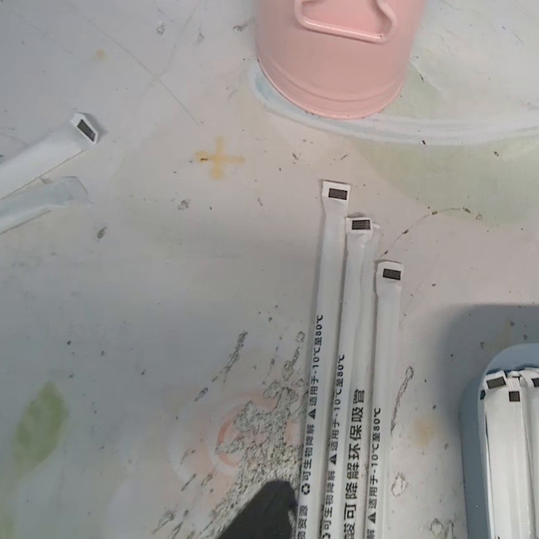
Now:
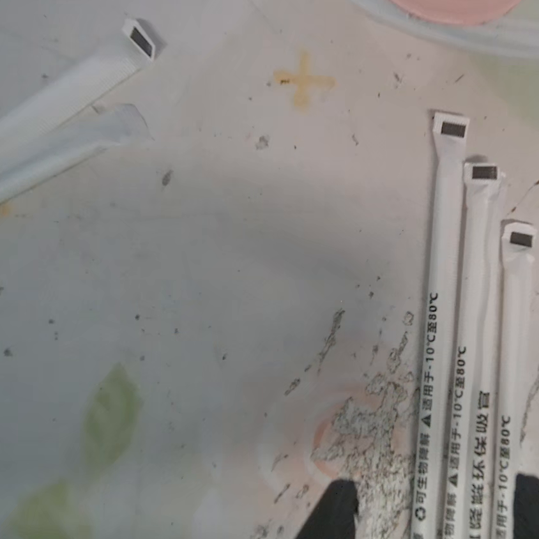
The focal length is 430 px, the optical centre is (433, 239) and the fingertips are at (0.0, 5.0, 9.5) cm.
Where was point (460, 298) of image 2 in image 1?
[341, 318]
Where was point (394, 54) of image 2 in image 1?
[293, 139]
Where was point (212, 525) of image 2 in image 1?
[124, 512]
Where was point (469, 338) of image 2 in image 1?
[347, 348]
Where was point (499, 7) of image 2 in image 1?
[374, 107]
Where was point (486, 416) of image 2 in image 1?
[361, 409]
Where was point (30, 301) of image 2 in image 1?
out of view
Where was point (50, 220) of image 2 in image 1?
out of view
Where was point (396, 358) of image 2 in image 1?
[289, 368]
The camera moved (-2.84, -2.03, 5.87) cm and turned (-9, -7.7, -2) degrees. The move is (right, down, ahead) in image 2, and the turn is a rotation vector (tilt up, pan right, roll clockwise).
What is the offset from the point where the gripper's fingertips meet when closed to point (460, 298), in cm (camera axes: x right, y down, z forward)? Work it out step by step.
Match in image 1: (341, 318)
Lens distortion: small
With the camera's turn undone = (341, 318) rotated by (9, 7.7, 2) degrees = (400, 247)
Disparity in x = 400 − 460 = -60 px
Pixels from centre = 400 − 433 = -33 px
Depth = (focal length × move right − pixels from centre × move ahead) / disparity = (430 × (-2.84) − (-33) × 5.87) / (-60) = (-1221.2 − (-193.71)) / (-60) = -1027.49 / (-60) = 17.1 cm
Right of the camera ≈ 1.1 cm
Down from the camera ≈ 2.2 cm
From the fingertips = (right, down, depth) − fingertips = (1.1, 2.2, 17.1) − (0.0, 5.0, 9.5) = (1.1, -2.8, 7.6) cm
Between the fingers? no
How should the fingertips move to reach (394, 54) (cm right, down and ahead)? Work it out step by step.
Match in image 1: (293, 139)
Lens distortion: small
With the camera's turn undone = (293, 139) rotated by (9, 7.7, 2) degrees = (354, 65)
Disparity in x = 354 − 394 = -40 px
Pixels from centre = 354 − 433 = -79 px
Depth = (focal length × move right − pixels from centre × move ahead) / disparity = (430 × (-2.84) − (-79) × 5.87) / (-40) = (-1221.2 − (-463.73)) / (-40) = -757.47 / (-40) = 18.9 cm
Right of the camera ≈ -1.7 cm
Down from the camera ≈ -7.6 cm
From the fingertips = (right, down, depth) − fingertips = (-1.7, -7.6, 18.9) − (0.0, 5.0, 9.5) = (-1.7, -12.6, 9.4) cm
Between the fingers? no
